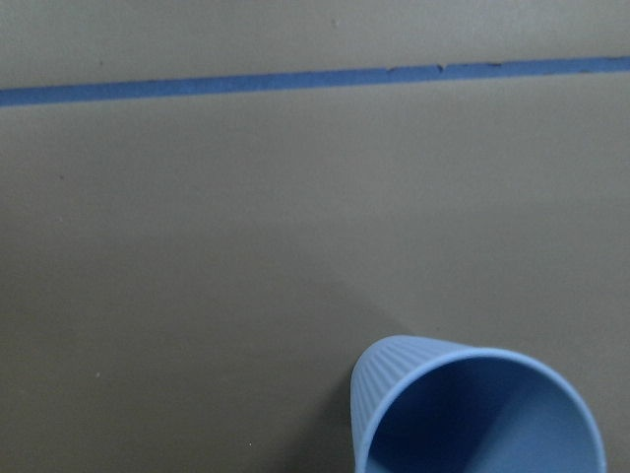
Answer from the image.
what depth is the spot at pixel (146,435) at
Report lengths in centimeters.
The camera is 24.4 centimeters from the spot at pixel (146,435).
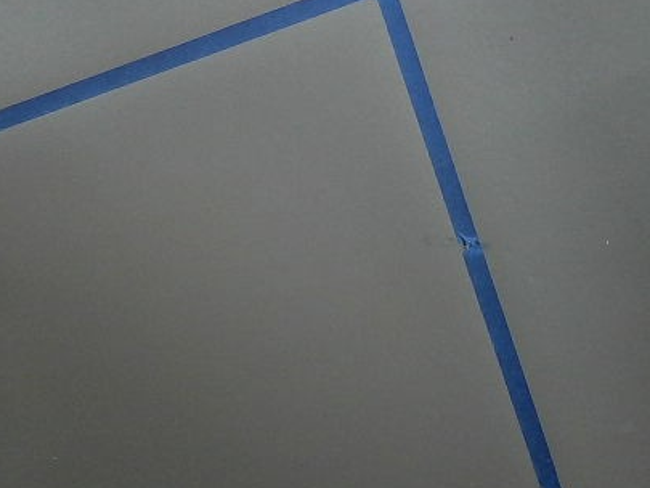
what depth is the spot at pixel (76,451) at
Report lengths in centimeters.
The camera is 39.0 centimeters from the spot at pixel (76,451).
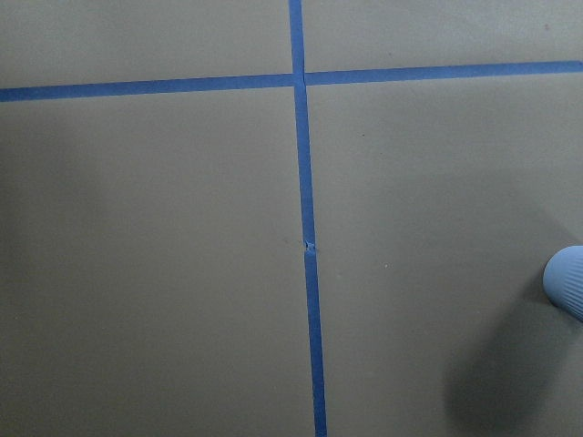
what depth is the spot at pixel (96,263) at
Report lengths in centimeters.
The camera is 33.7 centimeters from the spot at pixel (96,263).
